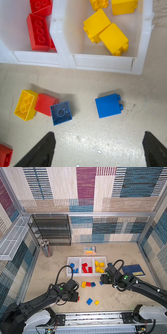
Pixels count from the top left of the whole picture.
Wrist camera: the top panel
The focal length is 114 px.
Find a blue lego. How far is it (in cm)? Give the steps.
Position in the image: (108, 105)
Edge pixels: (97, 108), (119, 103)
Span in pixels = sqrt((119 - 97)^2 + (108 - 103)^2) = 23 px
Physical span: about 3.8 cm
Distance = focal length * physical span / span in pixels = 114 * 3.8 / 23 = 18.8 cm
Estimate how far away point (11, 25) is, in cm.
20.5
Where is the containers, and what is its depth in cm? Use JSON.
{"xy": [102, 63], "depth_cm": 17.7}
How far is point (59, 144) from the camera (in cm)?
22.3
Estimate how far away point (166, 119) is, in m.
0.19
